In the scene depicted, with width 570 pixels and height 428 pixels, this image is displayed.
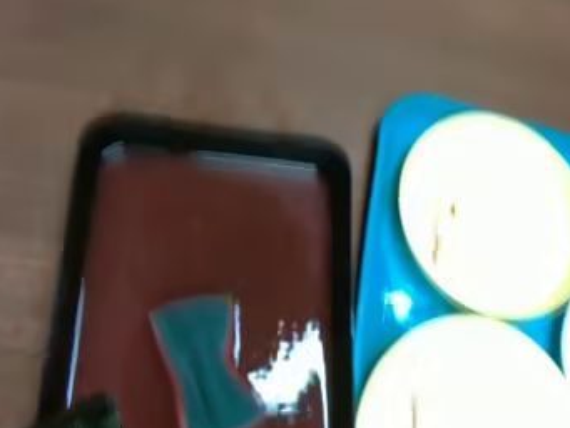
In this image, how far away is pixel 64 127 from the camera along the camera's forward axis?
431 mm

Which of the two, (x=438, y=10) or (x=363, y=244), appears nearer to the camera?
(x=363, y=244)

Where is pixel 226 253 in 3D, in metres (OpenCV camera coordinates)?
(-0.040, 0.029, 0.411)

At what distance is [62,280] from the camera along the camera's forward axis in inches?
15.22

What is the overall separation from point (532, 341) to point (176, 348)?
26.8cm

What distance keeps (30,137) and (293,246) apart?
0.656 ft

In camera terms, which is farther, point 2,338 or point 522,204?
point 522,204

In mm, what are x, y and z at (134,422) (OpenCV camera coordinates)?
(-93, 132, 362)

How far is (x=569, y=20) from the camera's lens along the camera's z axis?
1.889 ft

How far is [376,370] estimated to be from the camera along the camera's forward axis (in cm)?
38.7

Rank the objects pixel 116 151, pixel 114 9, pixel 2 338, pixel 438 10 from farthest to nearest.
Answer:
pixel 438 10
pixel 114 9
pixel 116 151
pixel 2 338

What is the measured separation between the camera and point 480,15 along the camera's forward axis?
551 millimetres

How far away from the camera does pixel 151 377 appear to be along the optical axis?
37.3cm

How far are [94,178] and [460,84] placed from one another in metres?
0.334

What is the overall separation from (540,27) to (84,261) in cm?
50.5

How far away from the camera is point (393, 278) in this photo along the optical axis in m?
0.427

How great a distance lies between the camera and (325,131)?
46.7 cm
